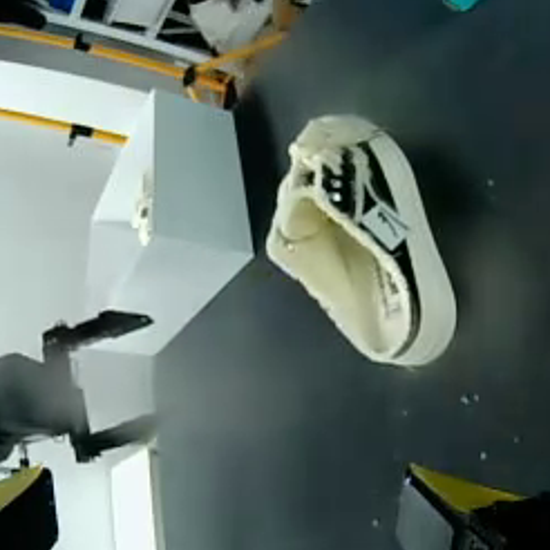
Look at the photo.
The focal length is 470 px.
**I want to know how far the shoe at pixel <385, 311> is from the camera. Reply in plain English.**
Seen from the camera, the shoe at pixel <385, 311> lies at a depth of 35.7 cm.

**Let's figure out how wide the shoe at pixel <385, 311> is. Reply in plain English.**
The shoe at pixel <385, 311> measures 11.8 cm across.

